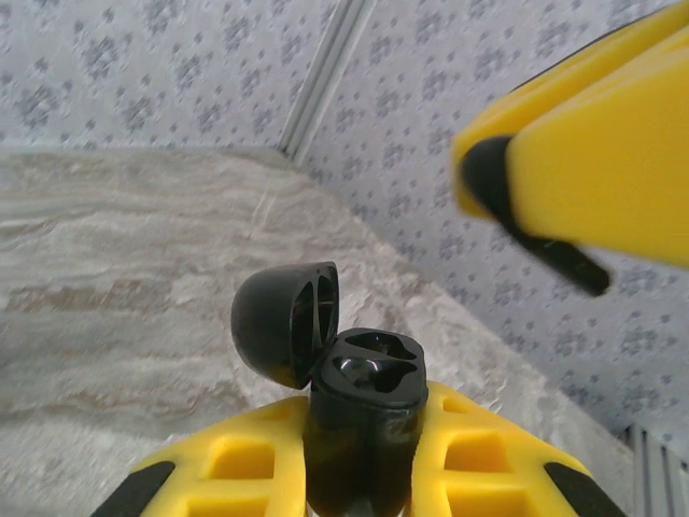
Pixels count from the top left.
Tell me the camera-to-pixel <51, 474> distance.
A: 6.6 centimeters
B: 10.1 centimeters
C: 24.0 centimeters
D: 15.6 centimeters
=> C
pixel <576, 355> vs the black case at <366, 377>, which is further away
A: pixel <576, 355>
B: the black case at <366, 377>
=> A
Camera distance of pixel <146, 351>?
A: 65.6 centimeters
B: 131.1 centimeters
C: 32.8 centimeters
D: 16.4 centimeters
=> C
